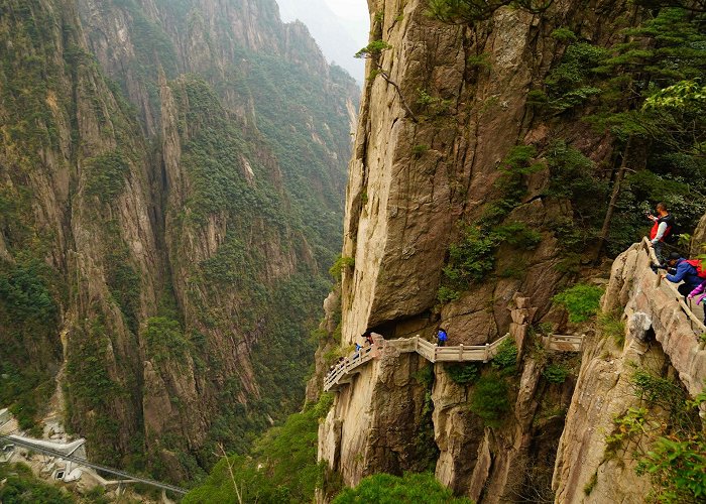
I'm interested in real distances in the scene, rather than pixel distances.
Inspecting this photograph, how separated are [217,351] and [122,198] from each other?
88.9 feet

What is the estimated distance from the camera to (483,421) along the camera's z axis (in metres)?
14.2

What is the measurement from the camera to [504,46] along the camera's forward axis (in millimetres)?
15656

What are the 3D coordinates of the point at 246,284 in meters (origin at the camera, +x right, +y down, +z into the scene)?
(-17.79, 5.48, 77.19)

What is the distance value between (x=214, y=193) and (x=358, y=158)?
197 ft

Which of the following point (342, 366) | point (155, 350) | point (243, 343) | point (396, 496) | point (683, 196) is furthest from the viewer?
point (243, 343)

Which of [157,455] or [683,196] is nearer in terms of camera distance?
[683,196]

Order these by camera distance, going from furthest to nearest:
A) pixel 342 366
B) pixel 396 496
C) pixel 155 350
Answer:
1. pixel 155 350
2. pixel 342 366
3. pixel 396 496

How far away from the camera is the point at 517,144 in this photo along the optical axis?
15922mm

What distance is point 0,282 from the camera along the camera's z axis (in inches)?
2217

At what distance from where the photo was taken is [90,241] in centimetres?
6494

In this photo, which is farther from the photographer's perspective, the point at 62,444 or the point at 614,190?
the point at 62,444

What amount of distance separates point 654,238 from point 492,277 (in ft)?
23.6

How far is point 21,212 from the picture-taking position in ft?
202

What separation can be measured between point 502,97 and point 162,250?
70665mm

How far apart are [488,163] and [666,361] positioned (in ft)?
34.3

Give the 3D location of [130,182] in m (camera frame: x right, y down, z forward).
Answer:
(-34.38, -10.68, 71.38)

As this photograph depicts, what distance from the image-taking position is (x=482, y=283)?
51.6 feet

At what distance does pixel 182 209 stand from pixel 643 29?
238 feet

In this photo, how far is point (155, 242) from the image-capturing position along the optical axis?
75.7 metres

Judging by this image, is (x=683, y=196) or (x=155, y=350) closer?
(x=683, y=196)

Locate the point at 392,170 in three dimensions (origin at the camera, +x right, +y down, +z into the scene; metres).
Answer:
(1.40, -2.84, 16.17)

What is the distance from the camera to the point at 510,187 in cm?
1562
